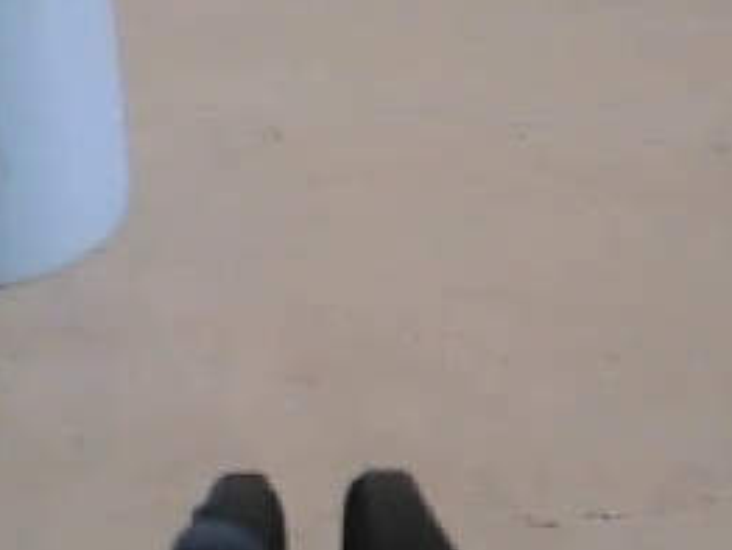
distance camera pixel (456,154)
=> approximately 48 centimeters
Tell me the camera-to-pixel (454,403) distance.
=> approximately 38 centimeters
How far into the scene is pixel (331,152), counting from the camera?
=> approximately 48 centimeters
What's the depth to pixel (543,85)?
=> approximately 52 centimeters
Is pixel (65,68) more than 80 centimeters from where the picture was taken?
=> no
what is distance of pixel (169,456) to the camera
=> approximately 37 centimeters
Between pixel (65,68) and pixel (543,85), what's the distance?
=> approximately 20 centimeters
